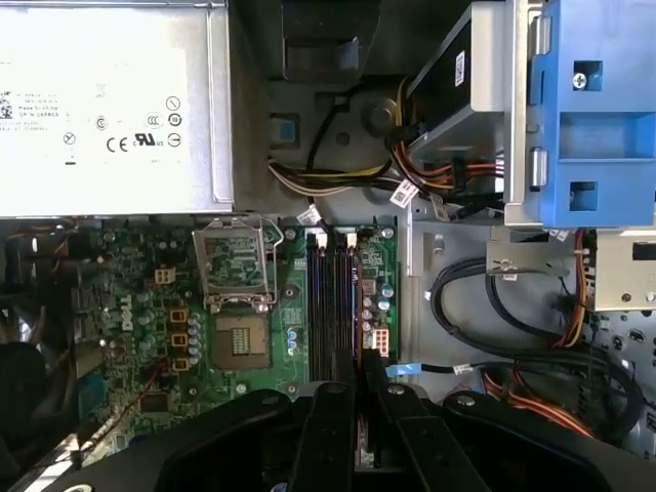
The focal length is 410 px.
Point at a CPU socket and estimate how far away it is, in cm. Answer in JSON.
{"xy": [241, 339], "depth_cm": 30.4}
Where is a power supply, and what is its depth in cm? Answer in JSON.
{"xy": [103, 103], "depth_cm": 15.0}
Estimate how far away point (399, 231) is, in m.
0.31
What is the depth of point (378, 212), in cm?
31.0
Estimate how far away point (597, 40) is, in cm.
14.4
